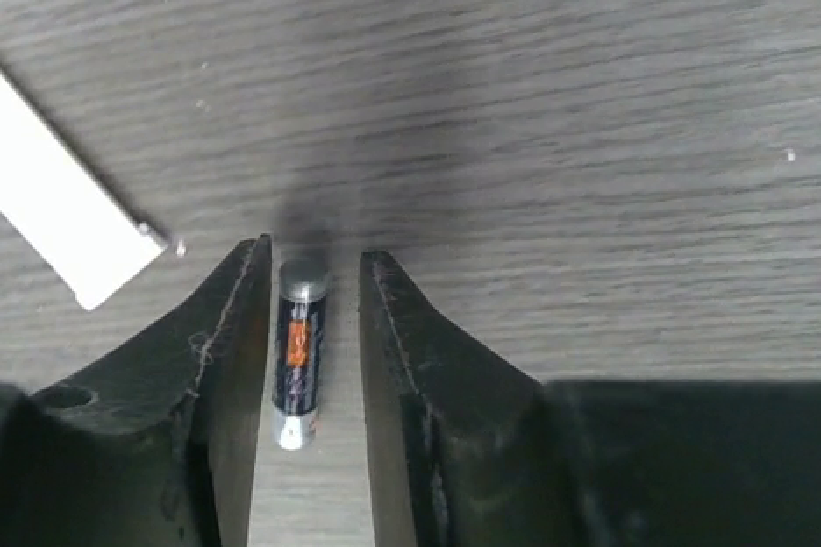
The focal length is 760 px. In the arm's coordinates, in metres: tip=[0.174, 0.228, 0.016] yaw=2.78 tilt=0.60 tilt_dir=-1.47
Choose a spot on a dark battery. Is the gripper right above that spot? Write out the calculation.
Dark battery: at (304, 276)
Spot straight below the gripper: (321, 254)
Gap right in the image ≈ -0.003 m
Gap up in the image ≈ -0.004 m
Image right, in the arm's axes = (cos(yaw), sin(yaw)) = (cos(2.78), sin(2.78)) = (-0.935, 0.354)
Image up, in the arm's axes = (-sin(yaw), cos(yaw)) = (-0.354, -0.935)
Move = gap right · image right + gap up · image up = -0.003 · (-0.935, 0.354) + (-0.004) · (-0.354, -0.935) = (0.004, 0.003) m
Goal = tip + move = (0.174, 0.228) + (0.004, 0.003) = (0.178, 0.231) m
Length of the move = √(0.004² + 0.003²) = 0.005 m
Lined up (within 0.02 m)? 0.005 < 0.02, so yes
